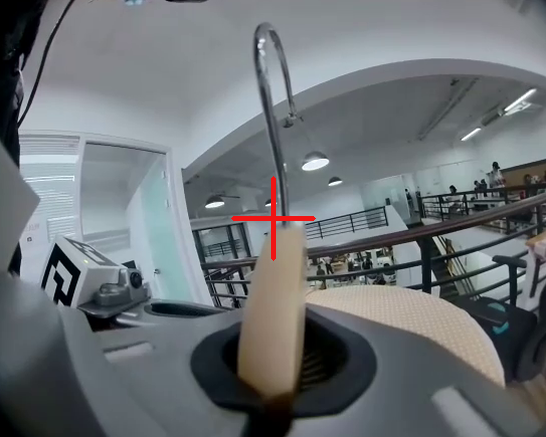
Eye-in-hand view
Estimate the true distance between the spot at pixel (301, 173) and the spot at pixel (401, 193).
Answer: approximately 16 feet
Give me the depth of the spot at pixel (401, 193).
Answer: approximately 18 feet
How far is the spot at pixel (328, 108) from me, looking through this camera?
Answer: approximately 10 feet
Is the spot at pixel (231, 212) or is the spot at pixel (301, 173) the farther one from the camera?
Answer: the spot at pixel (301, 173)
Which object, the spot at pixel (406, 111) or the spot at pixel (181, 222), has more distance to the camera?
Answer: the spot at pixel (406, 111)
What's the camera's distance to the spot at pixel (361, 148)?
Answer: approximately 18 feet
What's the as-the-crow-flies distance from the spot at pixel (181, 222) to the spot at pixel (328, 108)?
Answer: approximately 13 feet
